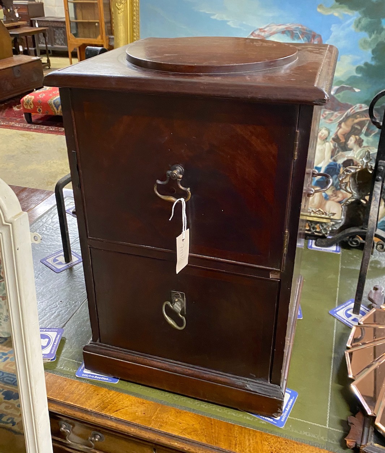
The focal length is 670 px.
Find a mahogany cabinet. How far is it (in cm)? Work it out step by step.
Location: (229, 203)
Edge pixels: (193, 396), (196, 37)
Size in the image = √((196 − 193)² + (396 − 37)²) = 359 px
Physical size ≈ 58.3 cm
Depth = focal length × physical size ÷ size in the image = 670 × 58.3 ÷ 359 = 108.8 cm
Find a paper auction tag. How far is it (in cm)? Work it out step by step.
Location: (182, 250)
Edge pixels: (179, 272), (186, 229)
Size in the image = √((186 − 179)² + (272 − 229)²) = 44 px
Physical size ≈ 7.0 cm
Depth = focal length × physical size ÷ size in the image = 670 × 7.0 ÷ 44 = 106.6 cm
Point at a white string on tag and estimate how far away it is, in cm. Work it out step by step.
Location: (182, 216)
Edge pixels: (178, 198), (184, 239)
Size in the image = √((184 − 178)² + (239 − 198)²) = 41 px
Physical size ≈ 6.7 cm
Depth = focal length × physical size ÷ size in the image = 670 × 6.7 ÷ 41 = 109.5 cm
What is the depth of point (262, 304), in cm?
113.0
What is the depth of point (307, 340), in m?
1.396
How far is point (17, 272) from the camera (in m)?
0.995
